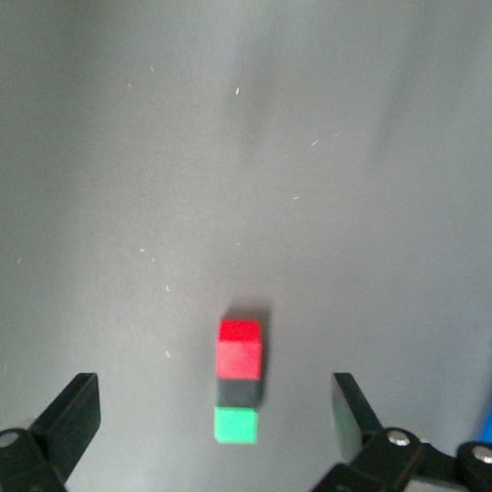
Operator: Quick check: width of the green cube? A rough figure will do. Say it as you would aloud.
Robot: forty-one millimetres
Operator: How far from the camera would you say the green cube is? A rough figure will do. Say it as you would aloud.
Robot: three hundred sixty-five millimetres
